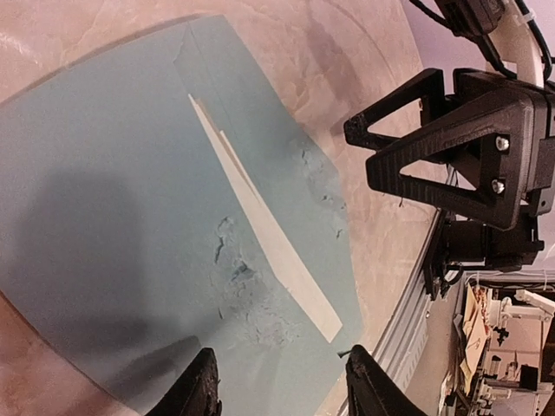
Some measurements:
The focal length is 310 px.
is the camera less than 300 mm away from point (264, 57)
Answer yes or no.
yes
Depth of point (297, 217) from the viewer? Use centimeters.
16.8 cm
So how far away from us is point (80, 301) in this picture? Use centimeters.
8.4 cm
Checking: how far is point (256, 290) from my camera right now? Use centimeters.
14.2 cm
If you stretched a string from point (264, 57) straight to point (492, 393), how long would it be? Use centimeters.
341.1 cm
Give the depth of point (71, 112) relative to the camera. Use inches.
3.3 in
